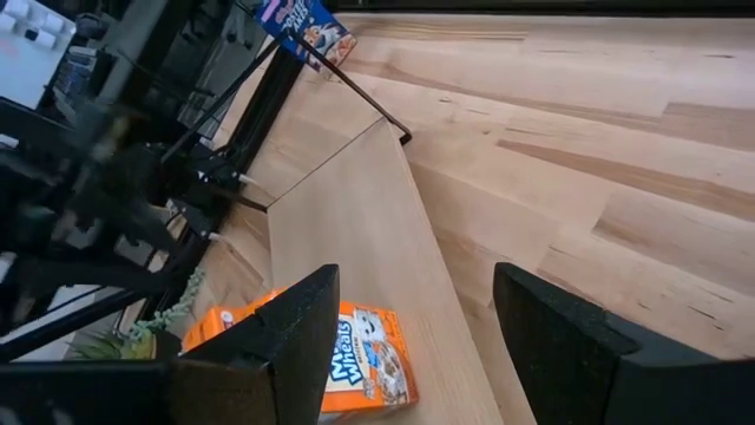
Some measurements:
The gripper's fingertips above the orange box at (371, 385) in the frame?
yes
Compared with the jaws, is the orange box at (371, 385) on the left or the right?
left
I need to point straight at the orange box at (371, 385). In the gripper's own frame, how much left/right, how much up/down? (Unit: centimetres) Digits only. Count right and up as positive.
(-2.1, -14.0)
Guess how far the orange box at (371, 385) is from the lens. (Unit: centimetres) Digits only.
25.4
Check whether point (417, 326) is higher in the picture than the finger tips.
no
